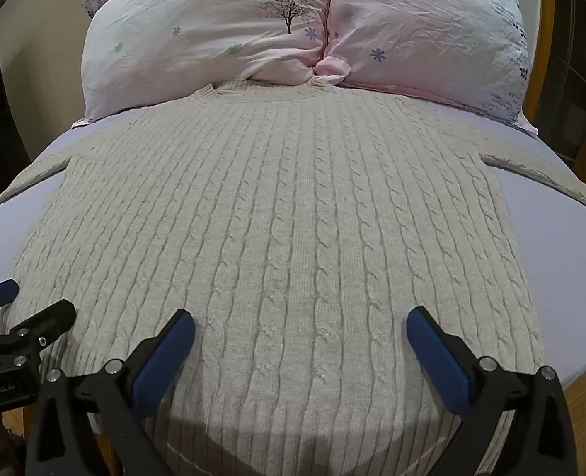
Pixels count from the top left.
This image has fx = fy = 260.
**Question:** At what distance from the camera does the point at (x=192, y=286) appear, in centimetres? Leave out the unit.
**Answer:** 12.0

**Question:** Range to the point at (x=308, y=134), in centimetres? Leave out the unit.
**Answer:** 23.1

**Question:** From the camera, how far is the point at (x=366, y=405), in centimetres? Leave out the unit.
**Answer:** 8.2

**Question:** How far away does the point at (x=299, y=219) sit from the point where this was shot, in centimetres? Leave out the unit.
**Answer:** 15.0

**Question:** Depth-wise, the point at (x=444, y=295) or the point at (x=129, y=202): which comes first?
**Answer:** point at (x=444, y=295)

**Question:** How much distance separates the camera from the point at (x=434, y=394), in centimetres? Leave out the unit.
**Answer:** 8.1

